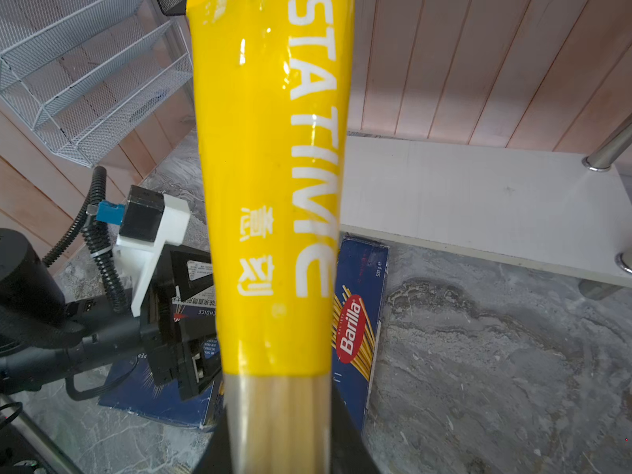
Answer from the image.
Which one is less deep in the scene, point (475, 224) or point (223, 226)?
I'd say point (223, 226).
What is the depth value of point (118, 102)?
Depth: 20.9 in.
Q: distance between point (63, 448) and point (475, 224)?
I get 24.5 in.
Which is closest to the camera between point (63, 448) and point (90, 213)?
Should be point (90, 213).
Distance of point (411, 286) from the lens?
Close to 16.5 in.
